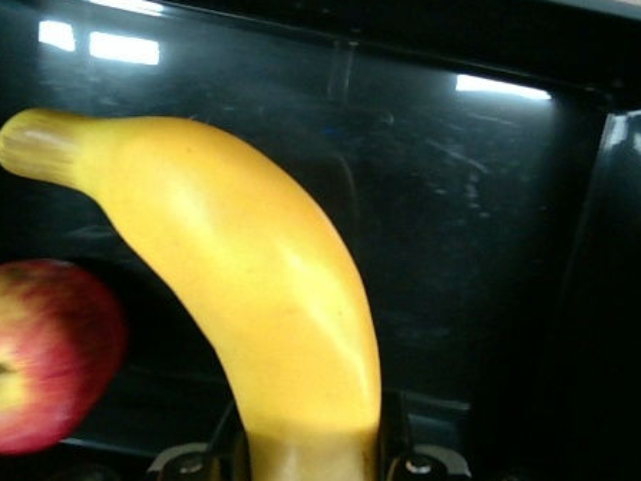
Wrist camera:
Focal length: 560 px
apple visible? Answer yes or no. yes
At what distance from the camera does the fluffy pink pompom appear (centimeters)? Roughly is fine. I don't see any fluffy pink pompom in this image.
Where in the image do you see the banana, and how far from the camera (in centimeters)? <247, 297>, 13cm
